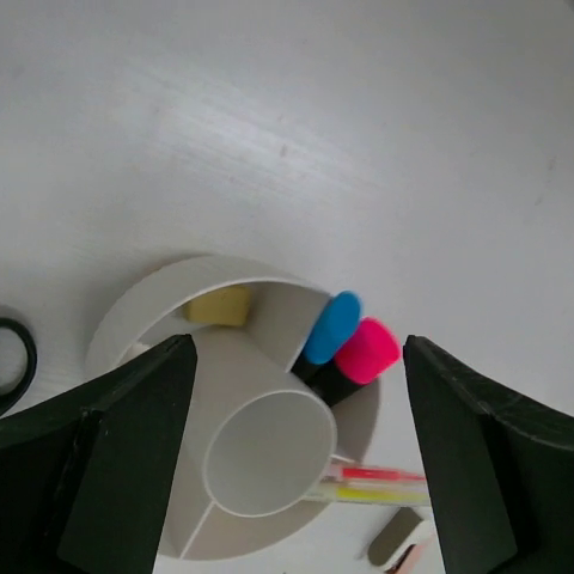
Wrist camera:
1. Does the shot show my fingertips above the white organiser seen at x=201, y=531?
Yes.
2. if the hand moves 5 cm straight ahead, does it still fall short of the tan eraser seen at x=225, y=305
yes
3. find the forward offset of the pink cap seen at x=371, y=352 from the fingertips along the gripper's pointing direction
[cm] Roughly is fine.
The pink cap seen at x=371, y=352: 4 cm.
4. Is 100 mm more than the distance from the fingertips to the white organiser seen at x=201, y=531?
no
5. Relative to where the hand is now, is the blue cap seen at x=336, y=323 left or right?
That's right.
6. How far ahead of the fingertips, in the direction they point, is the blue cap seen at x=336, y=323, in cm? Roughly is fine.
It's 4 cm.
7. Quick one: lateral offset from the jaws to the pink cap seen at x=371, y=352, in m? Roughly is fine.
0.03 m right, more or less.
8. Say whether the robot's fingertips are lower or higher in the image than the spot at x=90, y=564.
The robot's fingertips are higher in the image.
